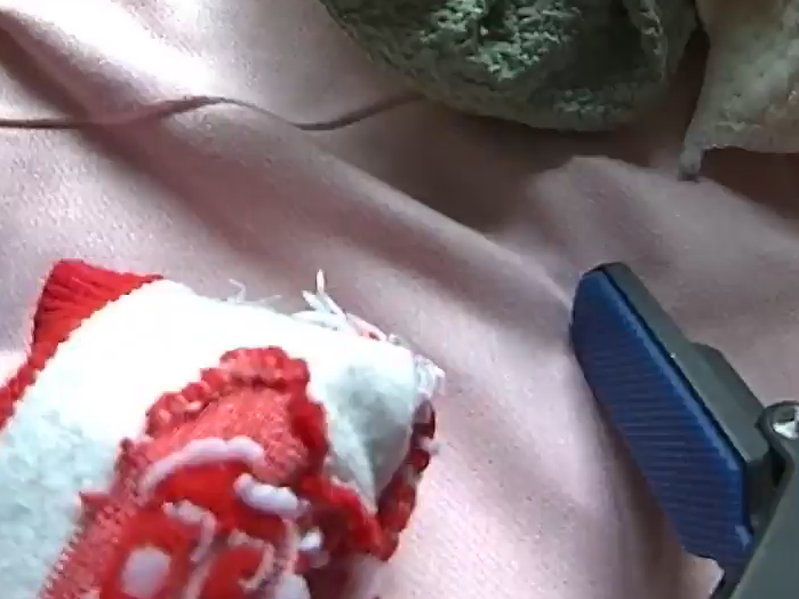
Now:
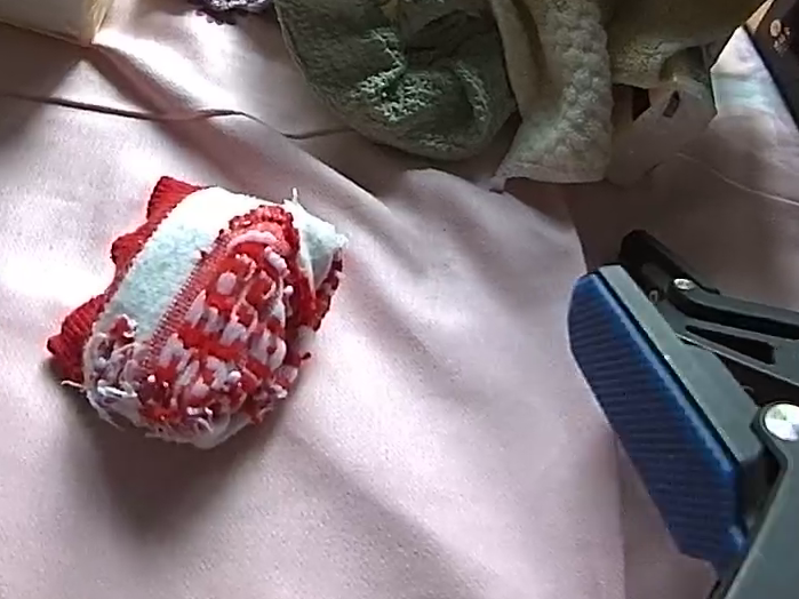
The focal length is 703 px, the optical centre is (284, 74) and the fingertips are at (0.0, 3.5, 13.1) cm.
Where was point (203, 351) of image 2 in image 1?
out of view
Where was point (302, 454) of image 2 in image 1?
out of view
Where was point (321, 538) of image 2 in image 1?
out of view
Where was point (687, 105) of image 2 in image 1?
out of view
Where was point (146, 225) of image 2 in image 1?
[23, 372]
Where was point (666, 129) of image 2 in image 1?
out of view
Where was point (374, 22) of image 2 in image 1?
out of view
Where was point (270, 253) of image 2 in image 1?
[251, 485]
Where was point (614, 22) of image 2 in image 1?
out of view
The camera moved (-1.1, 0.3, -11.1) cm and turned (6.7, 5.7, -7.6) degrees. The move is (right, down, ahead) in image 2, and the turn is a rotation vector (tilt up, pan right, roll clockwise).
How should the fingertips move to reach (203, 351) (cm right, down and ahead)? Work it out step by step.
Same point in image 1: out of view, so can't triangulate
Depth ~ 14.6 cm
Right of the camera ~ -1.8 cm
Down from the camera ~ 6.1 cm
Offset = (right, down, depth) - fingertips = (-1.8, 6.1, 14.6) - (0.0, 3.5, 13.1) = (-1.8, 2.6, 1.5) cm
If I closed now, would that point be between the fingertips? no
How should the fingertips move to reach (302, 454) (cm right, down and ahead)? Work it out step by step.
Same point in image 1: out of view, so can't triangulate
Depth ~ 16.0 cm
Right of the camera ~ 0.5 cm
Down from the camera ~ 9.7 cm
Offset = (right, down, depth) - fingertips = (0.5, 9.7, 16.0) - (0.0, 3.5, 13.1) = (0.5, 6.2, 2.9) cm
If I closed now, would that point be between the fingertips? no
